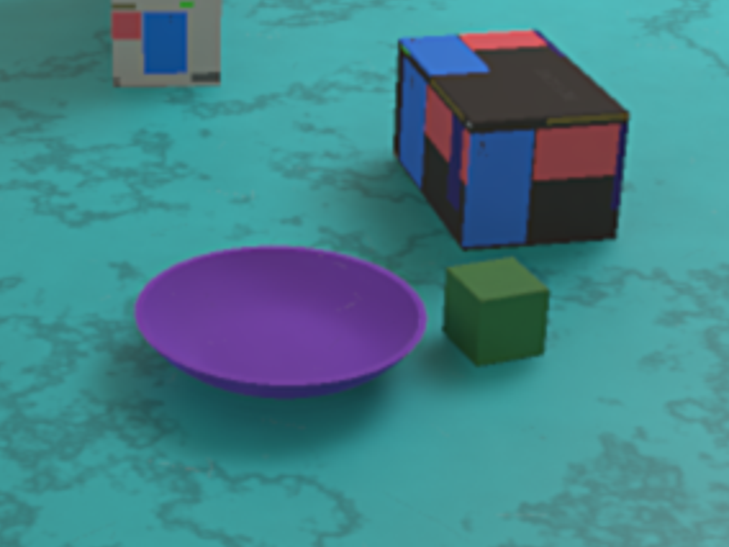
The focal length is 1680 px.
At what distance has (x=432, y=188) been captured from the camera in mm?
786

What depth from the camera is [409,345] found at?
631mm

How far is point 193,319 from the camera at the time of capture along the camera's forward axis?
0.671m

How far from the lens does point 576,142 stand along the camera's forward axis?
0.742 meters

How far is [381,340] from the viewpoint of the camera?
662 millimetres

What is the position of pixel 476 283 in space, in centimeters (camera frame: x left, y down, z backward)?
(-4.2, 0.4, -66.1)

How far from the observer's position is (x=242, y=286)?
2.267 ft

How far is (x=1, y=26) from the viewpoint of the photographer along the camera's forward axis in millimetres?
1003

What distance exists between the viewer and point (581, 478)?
0.599 m

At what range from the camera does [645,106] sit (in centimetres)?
91.9

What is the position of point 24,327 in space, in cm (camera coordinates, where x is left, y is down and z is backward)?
(13.7, 2.2, -67.2)

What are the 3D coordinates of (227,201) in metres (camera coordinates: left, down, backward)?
(0.064, -0.034, -0.789)
